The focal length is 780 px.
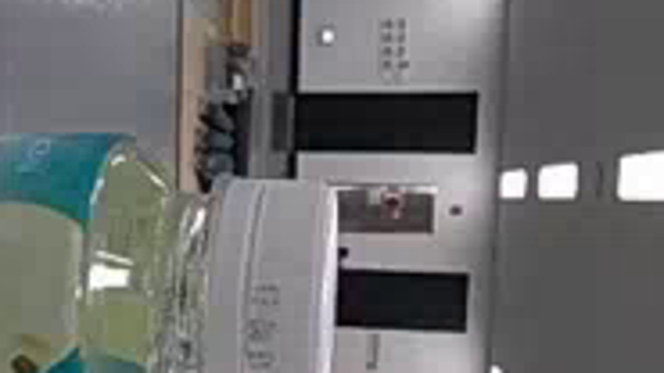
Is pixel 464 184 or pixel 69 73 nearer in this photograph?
pixel 69 73

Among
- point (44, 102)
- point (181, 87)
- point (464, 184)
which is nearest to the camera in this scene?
point (44, 102)

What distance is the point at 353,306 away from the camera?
11.16m

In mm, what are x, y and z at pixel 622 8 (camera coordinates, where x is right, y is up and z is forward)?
(2056, 1262, 6178)

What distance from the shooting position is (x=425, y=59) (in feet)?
36.71

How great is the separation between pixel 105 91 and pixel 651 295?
11.676ft

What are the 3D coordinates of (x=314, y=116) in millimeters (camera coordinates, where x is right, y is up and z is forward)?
(-304, 978, 11330)

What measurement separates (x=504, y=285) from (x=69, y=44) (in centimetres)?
801.9

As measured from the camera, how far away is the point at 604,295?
235.81 inches

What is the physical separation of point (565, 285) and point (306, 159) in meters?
4.98

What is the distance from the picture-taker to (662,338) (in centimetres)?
482.4

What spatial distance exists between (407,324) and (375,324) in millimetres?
446

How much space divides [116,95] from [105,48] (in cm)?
22.5

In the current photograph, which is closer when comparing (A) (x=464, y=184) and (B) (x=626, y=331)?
(B) (x=626, y=331)

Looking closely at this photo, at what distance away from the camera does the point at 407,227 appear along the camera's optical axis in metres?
11.17

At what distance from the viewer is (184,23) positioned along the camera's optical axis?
455.2 centimetres

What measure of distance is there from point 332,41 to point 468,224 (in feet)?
10.43

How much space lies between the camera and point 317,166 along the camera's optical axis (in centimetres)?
1132.0

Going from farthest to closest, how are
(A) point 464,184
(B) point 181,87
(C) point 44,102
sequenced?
1. (A) point 464,184
2. (B) point 181,87
3. (C) point 44,102

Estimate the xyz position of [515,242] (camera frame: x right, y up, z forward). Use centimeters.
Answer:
(212.5, -68.8, 967.4)

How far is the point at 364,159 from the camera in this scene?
11.26 metres

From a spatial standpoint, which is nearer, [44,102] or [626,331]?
[44,102]

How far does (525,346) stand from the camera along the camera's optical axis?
864.7 centimetres
